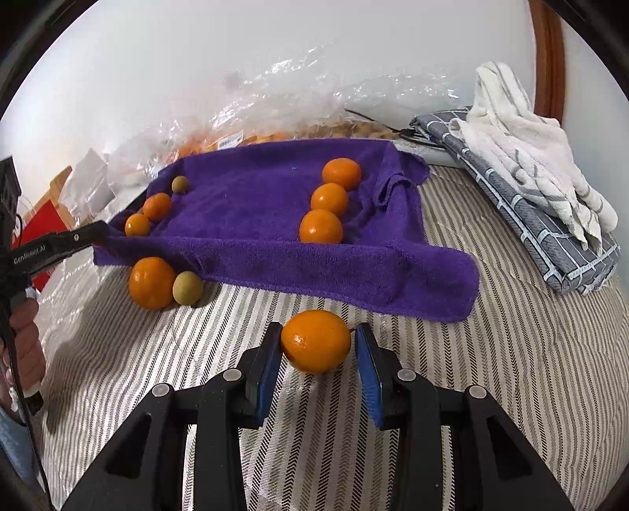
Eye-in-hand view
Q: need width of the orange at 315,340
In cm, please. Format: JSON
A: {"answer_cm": 3.0}
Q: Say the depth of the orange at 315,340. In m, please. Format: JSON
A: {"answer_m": 0.100}
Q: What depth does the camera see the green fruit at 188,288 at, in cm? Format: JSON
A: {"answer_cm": 15.5}
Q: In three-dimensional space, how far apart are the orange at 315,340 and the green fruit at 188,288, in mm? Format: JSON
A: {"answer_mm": 109}
